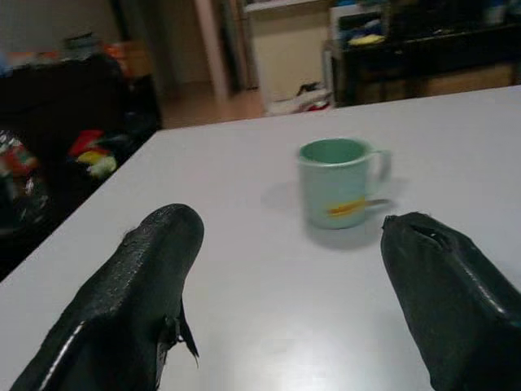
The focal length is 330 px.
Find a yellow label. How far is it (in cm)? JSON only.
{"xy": [344, 209], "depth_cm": 34.4}
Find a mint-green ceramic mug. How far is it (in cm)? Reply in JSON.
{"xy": [337, 185], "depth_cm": 32.6}
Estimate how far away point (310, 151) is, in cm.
37.6
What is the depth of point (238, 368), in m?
0.24
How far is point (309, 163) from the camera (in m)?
0.33
